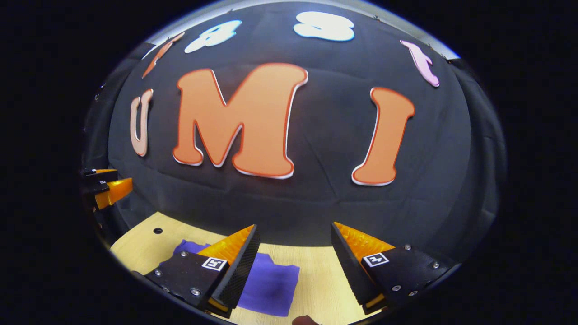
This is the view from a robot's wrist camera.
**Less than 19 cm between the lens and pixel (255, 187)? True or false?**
false

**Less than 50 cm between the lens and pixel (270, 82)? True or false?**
true

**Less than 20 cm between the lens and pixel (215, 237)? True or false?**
false

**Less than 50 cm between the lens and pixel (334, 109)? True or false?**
true

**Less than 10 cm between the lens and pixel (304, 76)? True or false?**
false

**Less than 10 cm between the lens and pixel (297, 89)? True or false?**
false

